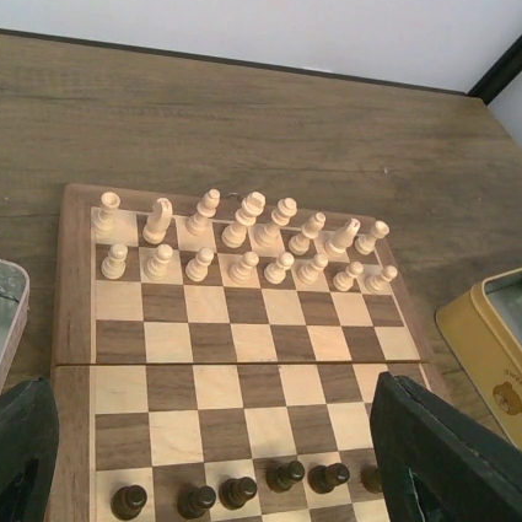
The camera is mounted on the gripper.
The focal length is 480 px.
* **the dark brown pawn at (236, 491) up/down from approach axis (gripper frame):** down by 161 millimetres
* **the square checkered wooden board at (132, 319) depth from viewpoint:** 313 millimetres
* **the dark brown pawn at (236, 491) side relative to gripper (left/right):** right
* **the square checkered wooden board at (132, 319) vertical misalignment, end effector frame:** down by 113 millimetres
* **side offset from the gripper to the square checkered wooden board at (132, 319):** left by 53 millimetres
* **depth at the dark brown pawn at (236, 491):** 254 millimetres
